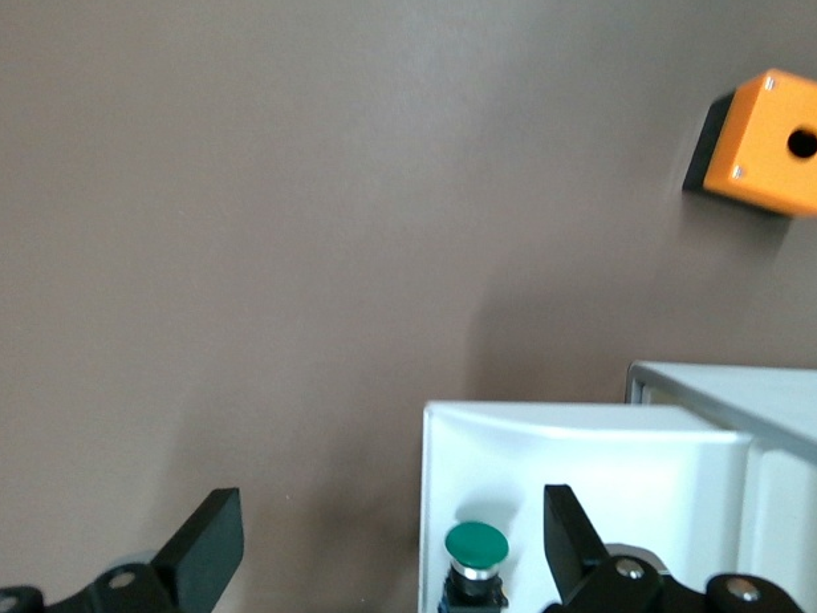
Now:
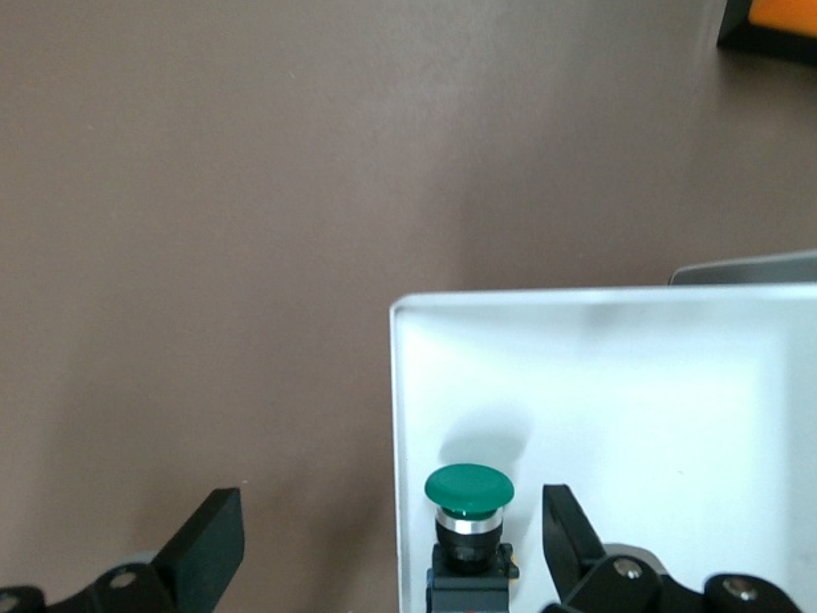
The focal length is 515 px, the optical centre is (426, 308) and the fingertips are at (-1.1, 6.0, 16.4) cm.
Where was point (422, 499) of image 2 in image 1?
[440, 546]
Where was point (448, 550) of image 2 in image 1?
[458, 587]
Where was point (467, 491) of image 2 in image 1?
[475, 549]
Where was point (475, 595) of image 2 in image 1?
out of view
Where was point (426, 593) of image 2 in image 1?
[439, 611]
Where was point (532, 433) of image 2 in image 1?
[524, 503]
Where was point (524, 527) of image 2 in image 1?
[514, 565]
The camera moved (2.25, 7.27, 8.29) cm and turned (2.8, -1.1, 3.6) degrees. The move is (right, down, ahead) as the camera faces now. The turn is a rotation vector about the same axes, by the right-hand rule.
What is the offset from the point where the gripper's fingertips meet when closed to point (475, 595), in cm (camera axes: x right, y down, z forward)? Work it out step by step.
In image 1: out of view, so can't triangulate
Depth: about 20.6 cm
Right of the camera = (x - centre x) * depth / focal length = (475 - 426) * 20.6 / 515 = 2.0 cm
Down from the camera = (y - centre y) * depth / focal length = (595 - 308) * 20.6 / 515 = 11.5 cm
Offset = (right, down, depth) - fingertips = (2.0, 11.5, 20.6) - (-1.1, 6.0, 16.4) = (3.1, 5.5, 4.2) cm
Between the fingers? no
